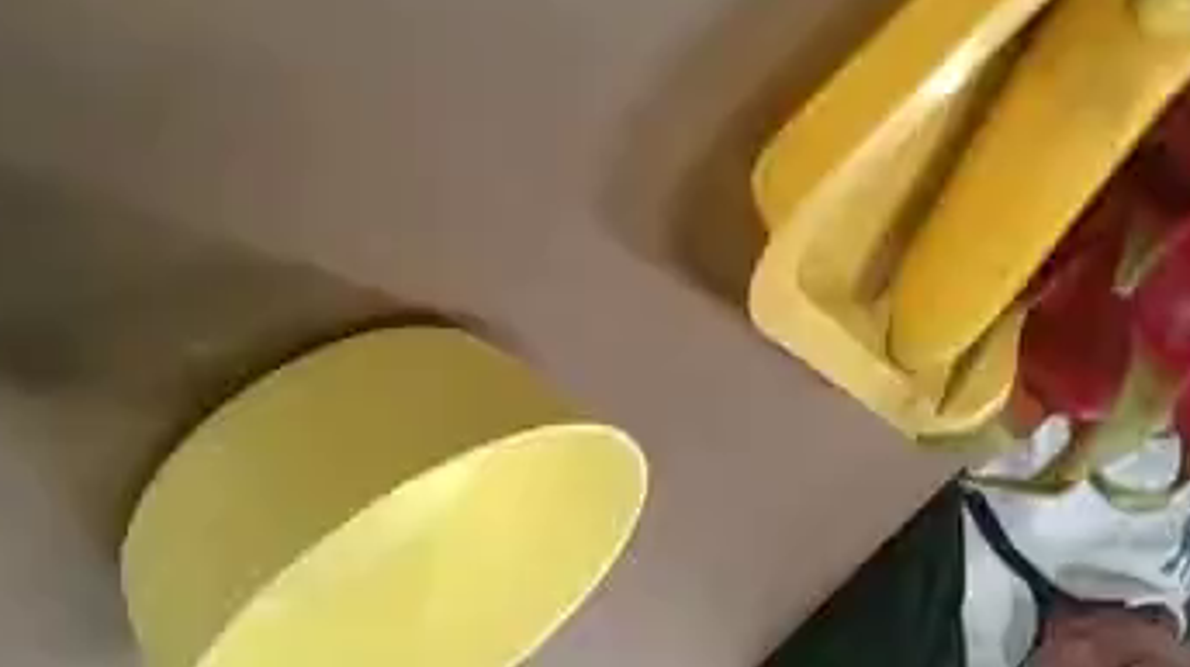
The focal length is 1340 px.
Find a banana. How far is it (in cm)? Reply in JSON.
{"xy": [1150, 5], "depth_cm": 26.7}
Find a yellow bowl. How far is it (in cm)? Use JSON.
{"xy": [337, 623], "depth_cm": 32.9}
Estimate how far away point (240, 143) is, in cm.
22.3
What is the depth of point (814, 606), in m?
0.72
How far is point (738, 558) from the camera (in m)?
0.57
